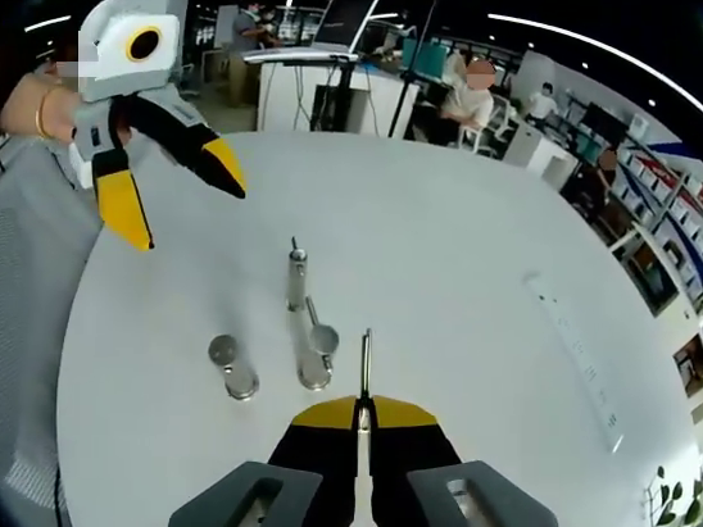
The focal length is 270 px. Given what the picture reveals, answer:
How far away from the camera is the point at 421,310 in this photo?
0.26 meters

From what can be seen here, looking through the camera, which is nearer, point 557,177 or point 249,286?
point 249,286

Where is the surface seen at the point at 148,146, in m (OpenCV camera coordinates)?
(-0.417, -0.248, 0.405)

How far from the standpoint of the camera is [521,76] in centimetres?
352.1

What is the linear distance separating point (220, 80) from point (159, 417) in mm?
4606

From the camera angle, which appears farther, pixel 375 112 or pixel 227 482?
pixel 375 112

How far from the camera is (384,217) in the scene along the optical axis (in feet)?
1.18

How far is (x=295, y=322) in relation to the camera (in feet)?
0.74

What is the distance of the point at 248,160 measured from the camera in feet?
1.32

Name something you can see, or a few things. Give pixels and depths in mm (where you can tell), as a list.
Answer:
- thin cotter pin (366, 366)
- bare pin (232, 366): 131 mm

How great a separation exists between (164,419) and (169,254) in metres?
0.17

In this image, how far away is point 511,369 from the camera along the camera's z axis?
0.758 feet

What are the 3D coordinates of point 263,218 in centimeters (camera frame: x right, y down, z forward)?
(-10.5, -5.4, 31.0)

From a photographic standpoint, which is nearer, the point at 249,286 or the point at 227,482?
the point at 227,482

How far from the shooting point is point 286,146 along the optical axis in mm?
460

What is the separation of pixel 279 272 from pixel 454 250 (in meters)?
0.23

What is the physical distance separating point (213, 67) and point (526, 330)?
15.566 ft

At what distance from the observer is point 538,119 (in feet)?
11.19
